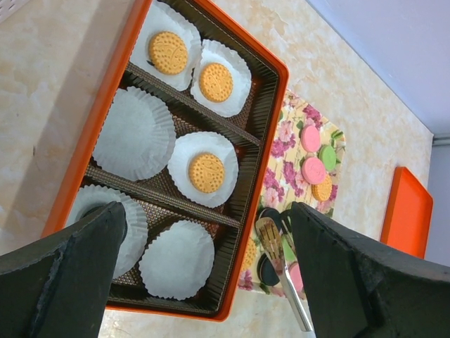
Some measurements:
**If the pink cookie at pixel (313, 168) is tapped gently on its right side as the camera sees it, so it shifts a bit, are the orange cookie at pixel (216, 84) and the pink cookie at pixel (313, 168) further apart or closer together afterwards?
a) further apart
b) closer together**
b) closer together

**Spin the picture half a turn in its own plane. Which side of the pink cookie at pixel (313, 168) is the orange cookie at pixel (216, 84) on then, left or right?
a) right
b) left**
a) right

